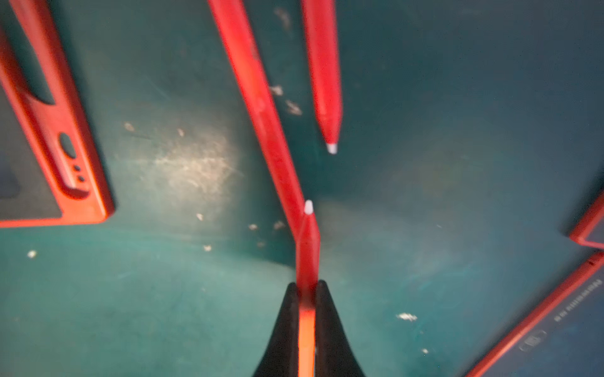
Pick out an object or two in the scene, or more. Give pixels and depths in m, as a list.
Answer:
- red stylus [307,248]: 0.087 m

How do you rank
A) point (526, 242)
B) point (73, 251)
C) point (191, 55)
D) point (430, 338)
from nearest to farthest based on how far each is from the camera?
point (191, 55), point (73, 251), point (526, 242), point (430, 338)

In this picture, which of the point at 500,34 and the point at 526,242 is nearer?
the point at 500,34

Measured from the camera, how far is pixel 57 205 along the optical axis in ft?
0.259

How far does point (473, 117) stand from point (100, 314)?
19.4 cm

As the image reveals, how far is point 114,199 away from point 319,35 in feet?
0.317

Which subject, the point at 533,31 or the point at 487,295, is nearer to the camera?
the point at 533,31

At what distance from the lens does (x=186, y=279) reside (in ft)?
0.338

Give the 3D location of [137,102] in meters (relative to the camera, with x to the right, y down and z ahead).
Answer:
(-0.057, -0.024, 0.072)

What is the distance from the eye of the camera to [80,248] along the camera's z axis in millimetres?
91

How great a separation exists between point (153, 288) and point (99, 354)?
5.7 cm

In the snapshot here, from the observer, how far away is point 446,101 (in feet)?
0.277

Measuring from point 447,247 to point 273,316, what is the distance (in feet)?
0.337

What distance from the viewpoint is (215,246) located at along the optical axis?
0.098m

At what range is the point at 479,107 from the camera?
3.43 inches

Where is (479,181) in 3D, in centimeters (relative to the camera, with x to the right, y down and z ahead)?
(8.4, 0.2, 10.1)

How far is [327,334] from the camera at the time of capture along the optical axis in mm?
66

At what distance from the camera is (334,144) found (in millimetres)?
84
